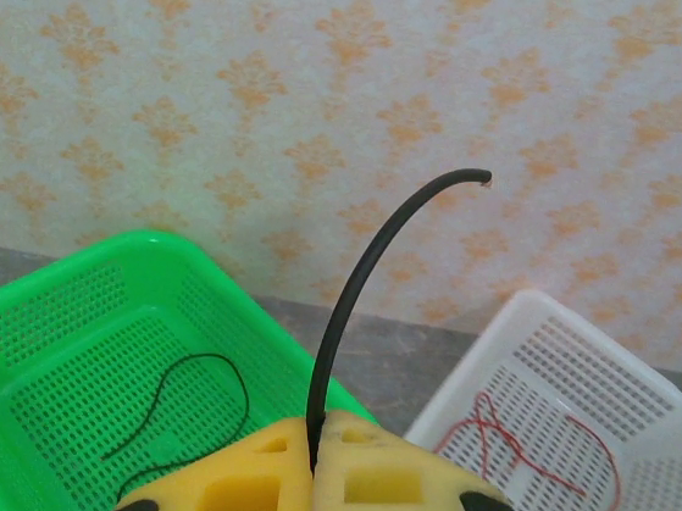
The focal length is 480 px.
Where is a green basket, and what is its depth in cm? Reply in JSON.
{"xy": [49, 365], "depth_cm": 48.7}
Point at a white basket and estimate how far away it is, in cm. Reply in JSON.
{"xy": [548, 367], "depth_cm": 61.5}
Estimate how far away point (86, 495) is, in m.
0.423
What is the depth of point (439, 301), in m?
0.622
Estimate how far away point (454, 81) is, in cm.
40.0
